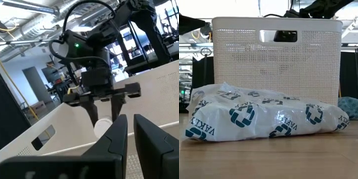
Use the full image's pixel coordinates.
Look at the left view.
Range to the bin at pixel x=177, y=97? 39.8 cm
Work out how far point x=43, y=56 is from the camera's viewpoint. 545.7 cm
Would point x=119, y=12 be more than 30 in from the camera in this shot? No
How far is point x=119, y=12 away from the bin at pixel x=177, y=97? 29.7 cm
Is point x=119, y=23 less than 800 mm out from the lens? Yes
